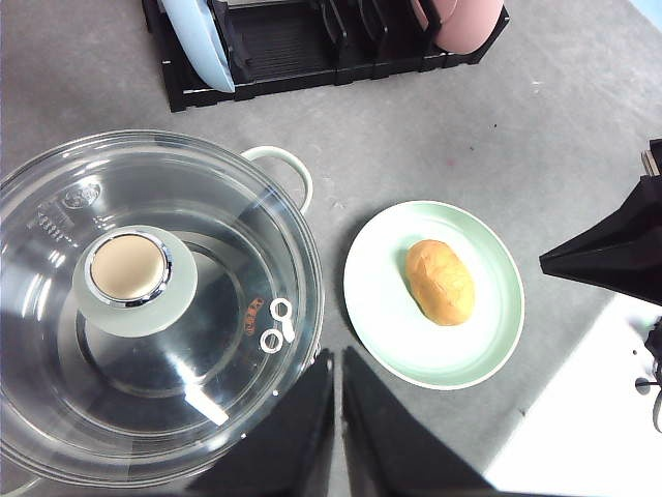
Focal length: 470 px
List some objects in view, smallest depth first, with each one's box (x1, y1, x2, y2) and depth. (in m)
1. pot with glass lid: [0, 130, 323, 488], 0.271 m
2. light blue plate: [161, 0, 235, 93], 0.389 m
3. bread roll: [405, 240, 475, 326], 0.469 m
4. light green plate: [344, 201, 524, 390], 0.503 m
5. black dish rack: [142, 0, 509, 112], 0.563 m

